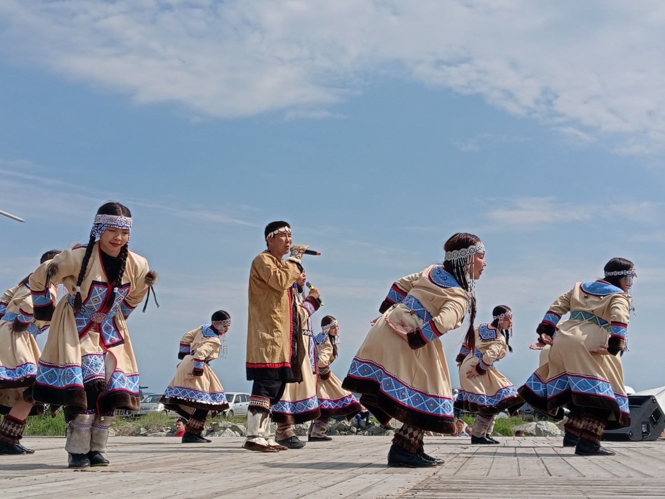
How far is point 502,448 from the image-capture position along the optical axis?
8.54m

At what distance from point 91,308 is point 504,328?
6.56 metres

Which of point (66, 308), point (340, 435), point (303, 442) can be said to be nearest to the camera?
point (66, 308)

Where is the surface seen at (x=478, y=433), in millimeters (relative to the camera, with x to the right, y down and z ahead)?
(1849, 2328, 10079)

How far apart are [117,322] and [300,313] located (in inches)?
106

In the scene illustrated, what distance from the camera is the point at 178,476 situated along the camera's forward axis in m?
4.39

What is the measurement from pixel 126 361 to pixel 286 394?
3.11 metres

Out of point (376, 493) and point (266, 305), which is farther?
point (266, 305)

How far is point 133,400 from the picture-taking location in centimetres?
502

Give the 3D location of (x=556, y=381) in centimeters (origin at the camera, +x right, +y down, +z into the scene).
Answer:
(205, 121, 732)

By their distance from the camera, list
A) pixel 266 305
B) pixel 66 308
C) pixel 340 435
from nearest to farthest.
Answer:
pixel 66 308, pixel 266 305, pixel 340 435

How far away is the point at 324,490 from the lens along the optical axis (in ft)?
11.7

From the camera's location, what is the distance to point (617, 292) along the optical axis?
23.6 feet

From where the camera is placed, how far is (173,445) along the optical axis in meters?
9.05

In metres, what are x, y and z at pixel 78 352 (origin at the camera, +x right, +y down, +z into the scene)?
(-1.57, 0.64, 4.88)

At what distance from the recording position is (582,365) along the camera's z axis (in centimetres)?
712

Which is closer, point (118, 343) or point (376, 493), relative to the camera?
point (376, 493)

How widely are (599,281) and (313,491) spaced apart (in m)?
4.73

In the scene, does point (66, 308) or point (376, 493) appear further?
point (66, 308)

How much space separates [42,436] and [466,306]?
9307mm

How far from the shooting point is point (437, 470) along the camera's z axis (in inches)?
197

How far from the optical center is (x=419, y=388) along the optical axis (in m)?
5.20

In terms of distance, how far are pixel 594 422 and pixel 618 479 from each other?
9.02ft
